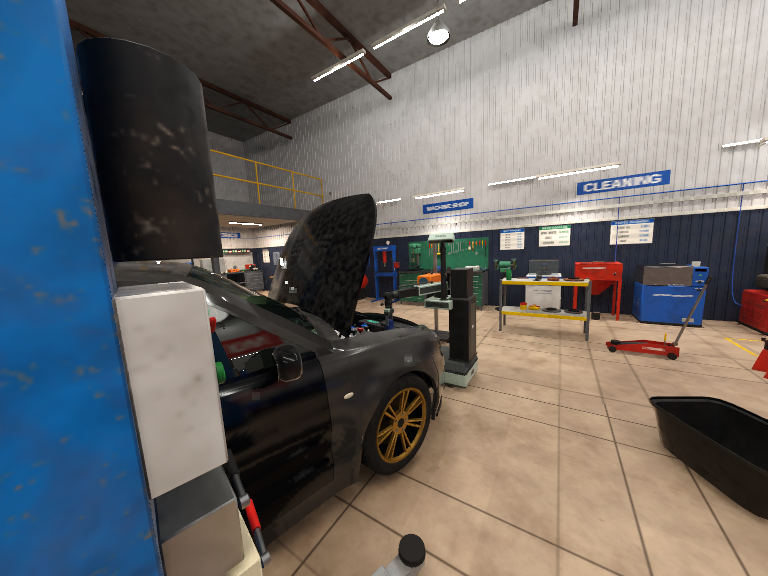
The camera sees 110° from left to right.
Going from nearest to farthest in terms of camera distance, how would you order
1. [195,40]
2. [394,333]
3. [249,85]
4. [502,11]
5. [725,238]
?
1. [394,333]
2. [725,238]
3. [502,11]
4. [195,40]
5. [249,85]

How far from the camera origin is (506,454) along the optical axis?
1.855 meters

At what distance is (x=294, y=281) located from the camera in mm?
2125

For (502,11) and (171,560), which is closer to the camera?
(171,560)

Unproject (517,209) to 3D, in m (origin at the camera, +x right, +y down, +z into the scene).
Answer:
(2.933, -1.724, 5.947)

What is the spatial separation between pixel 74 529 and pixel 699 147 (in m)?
7.302

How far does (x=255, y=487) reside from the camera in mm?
1108

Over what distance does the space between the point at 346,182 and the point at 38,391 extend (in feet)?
28.805

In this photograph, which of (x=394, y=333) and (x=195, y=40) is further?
(x=195, y=40)

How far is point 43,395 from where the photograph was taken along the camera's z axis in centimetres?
27.2

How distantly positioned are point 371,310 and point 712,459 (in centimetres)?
552.9

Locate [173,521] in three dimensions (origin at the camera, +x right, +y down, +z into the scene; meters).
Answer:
(-0.317, 0.351, 0.407)

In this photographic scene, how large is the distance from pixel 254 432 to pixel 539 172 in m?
6.608

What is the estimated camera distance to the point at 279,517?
121.1cm

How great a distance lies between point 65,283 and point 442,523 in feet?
5.866

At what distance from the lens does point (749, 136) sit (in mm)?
4121

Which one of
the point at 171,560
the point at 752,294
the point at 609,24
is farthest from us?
the point at 609,24

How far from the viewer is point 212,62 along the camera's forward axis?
6373 millimetres

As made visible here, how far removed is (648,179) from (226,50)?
8925 millimetres

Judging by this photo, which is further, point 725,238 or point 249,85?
point 249,85

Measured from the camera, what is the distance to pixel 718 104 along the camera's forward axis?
4.239 m

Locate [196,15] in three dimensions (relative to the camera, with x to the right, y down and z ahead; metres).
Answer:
(-3.552, -5.162, 5.128)

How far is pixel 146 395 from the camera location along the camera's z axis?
0.330 m
